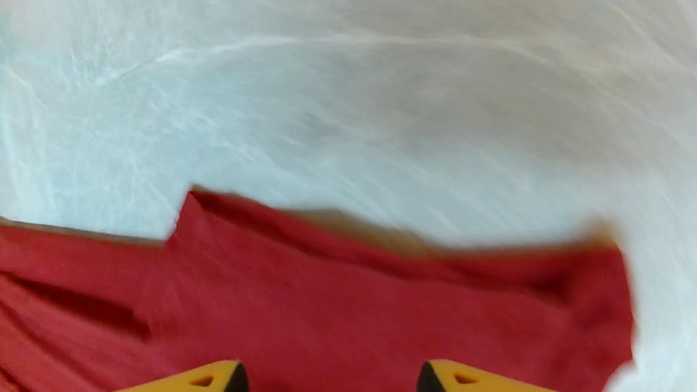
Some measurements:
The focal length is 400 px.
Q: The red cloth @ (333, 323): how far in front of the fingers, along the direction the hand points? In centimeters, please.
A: 6.8
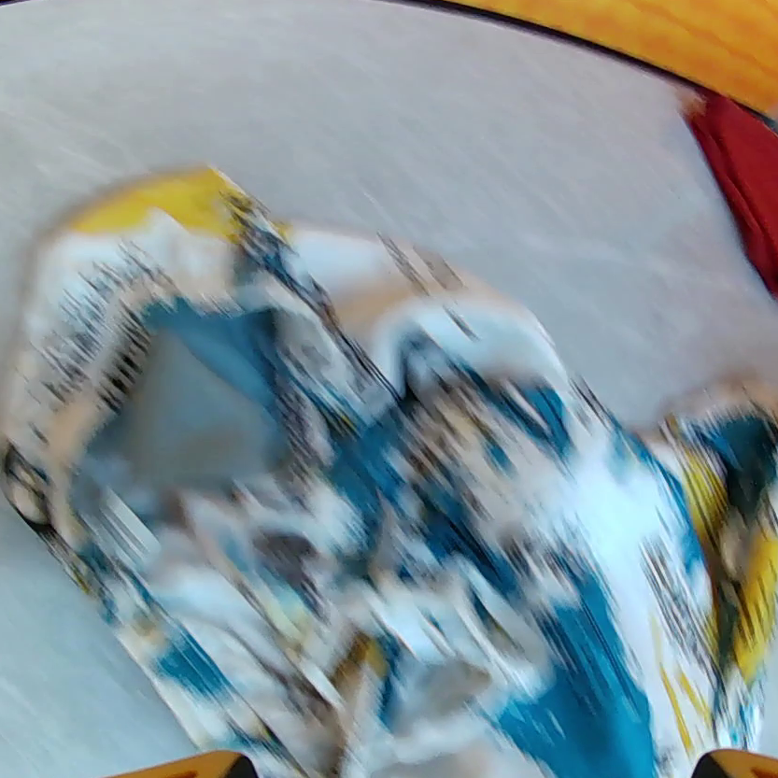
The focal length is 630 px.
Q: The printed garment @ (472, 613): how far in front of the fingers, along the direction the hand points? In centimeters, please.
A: 10.6
